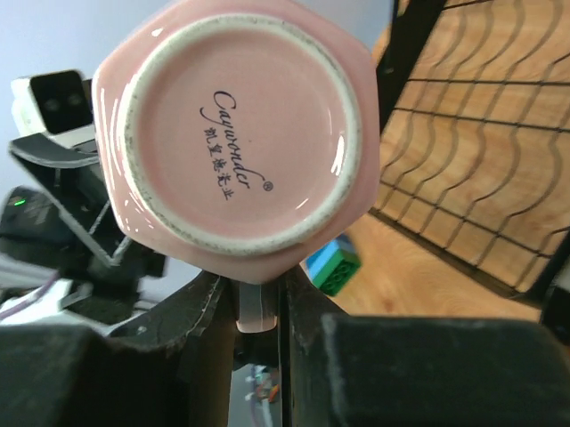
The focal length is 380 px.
Operator: Is pixel <158, 72> nearer the camera than pixel <532, 89>, or is it the reverse?
Robot: Pixel <158, 72>, I think.
Operator: Which one's further back, pixel <199, 90> or pixel <521, 89>?
Robot: Pixel <521, 89> lies farther out.
Operator: Pixel <205, 336> — depth in centimeters?
Robot: It's roughly 7.1 cm from the lens.
Operator: For this image, is pixel <140, 61> less than 5 cm away from the camera? (Y/N)
Robot: N
Operator: distance from pixel <199, 90> to pixel <158, 72> in centimeters?
Robot: Estimated: 0.9 cm.
Operator: Please report the distance between the lens and pixel <149, 68>. Measure in centimeters.
Robot: Looks like 7.5 cm.
Operator: Calculate the distance from pixel <140, 61> to pixel <521, 89>. Measure in centimeters.
Robot: I get 39.0 cm.
